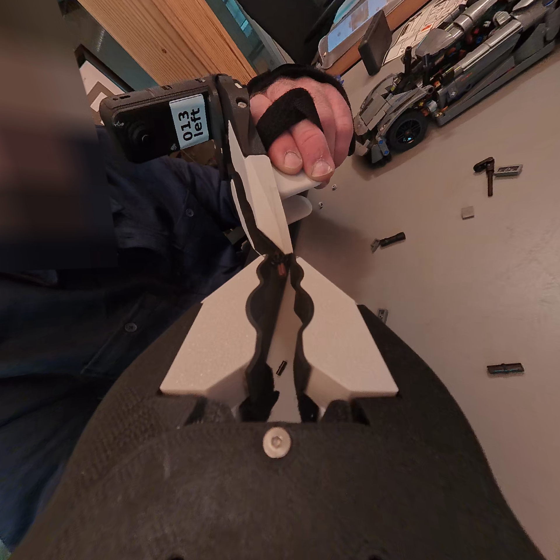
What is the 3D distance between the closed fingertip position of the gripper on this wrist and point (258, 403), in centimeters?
17.1

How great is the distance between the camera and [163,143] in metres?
0.201

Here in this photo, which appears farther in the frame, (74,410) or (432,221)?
(74,410)

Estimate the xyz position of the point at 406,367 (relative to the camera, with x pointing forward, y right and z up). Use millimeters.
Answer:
(70, 38, -26)

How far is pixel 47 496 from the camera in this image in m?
0.213

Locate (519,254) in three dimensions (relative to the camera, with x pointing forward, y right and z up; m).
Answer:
(0.169, 0.172, 0.018)

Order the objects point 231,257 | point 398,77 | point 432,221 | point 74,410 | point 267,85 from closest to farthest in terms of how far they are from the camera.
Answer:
point 267,85
point 432,221
point 74,410
point 398,77
point 231,257

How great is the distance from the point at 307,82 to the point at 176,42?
63.4cm

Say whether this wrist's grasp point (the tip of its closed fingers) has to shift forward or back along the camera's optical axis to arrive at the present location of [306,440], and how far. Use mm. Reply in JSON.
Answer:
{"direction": "back", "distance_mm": 103}

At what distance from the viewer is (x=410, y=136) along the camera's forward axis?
29.2cm

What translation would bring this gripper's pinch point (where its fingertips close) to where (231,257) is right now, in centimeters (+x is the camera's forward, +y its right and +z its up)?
(29.9, -9.4, 2.7)

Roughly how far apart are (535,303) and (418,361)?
14.4 centimetres

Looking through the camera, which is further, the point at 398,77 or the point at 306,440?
the point at 398,77

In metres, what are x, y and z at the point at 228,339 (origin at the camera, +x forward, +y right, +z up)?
(0.078, -0.017, -0.020)

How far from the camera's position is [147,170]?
1.270 feet

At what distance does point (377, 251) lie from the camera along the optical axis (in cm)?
25.5

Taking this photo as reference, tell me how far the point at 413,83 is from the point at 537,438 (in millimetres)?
369

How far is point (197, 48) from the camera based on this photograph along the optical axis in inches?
22.80

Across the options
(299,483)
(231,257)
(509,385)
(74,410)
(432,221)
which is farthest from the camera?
(231,257)

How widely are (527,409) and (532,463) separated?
2.6 centimetres

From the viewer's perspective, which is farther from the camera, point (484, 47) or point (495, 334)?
point (484, 47)

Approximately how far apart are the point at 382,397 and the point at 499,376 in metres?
0.138

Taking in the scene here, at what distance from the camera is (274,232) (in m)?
0.143

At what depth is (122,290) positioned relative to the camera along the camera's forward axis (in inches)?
12.38

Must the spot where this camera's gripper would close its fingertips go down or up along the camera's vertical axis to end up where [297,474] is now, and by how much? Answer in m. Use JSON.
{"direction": "down", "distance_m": 0.052}

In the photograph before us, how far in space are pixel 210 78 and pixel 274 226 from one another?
16.1cm

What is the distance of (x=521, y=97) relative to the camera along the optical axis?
0.232 meters
